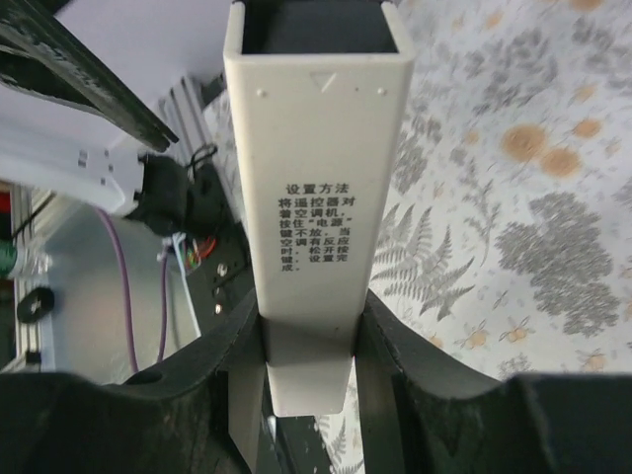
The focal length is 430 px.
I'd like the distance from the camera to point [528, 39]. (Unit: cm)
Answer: Roughly 45.0 cm.
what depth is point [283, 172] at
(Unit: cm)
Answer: Roughly 7.8 cm.
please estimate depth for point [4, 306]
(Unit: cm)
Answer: That's 227.0 cm.
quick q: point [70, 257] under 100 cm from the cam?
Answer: Yes.
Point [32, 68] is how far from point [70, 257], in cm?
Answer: Best guess: 77.9 cm.
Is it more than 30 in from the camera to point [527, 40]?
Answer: No.
